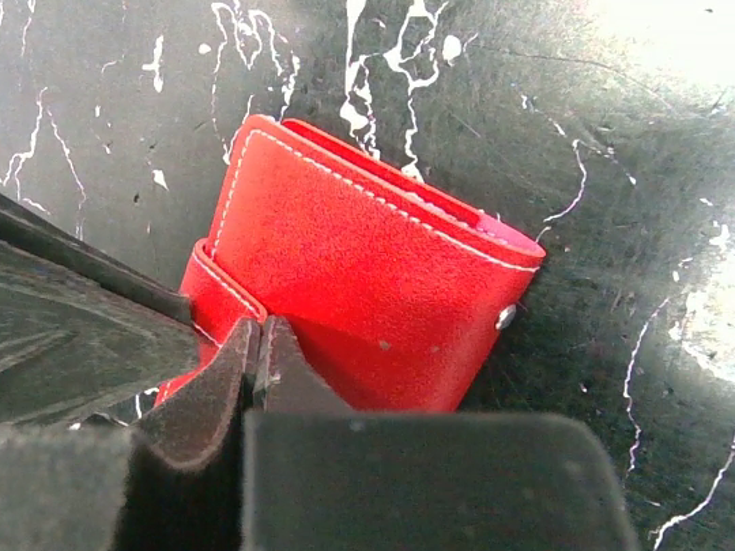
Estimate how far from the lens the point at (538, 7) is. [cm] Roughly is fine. It's 12 cm away.
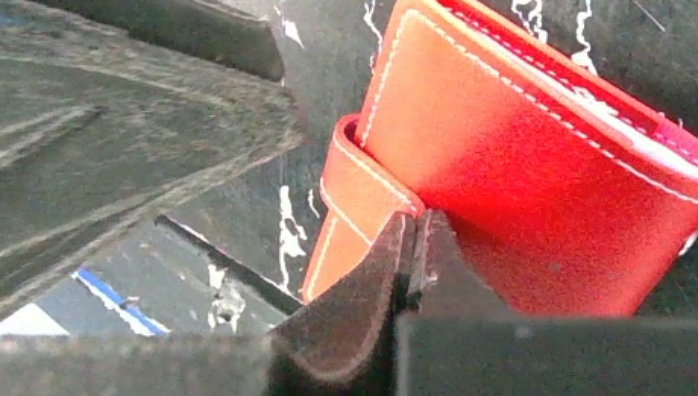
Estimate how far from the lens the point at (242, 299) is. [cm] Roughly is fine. It's 27 cm away.
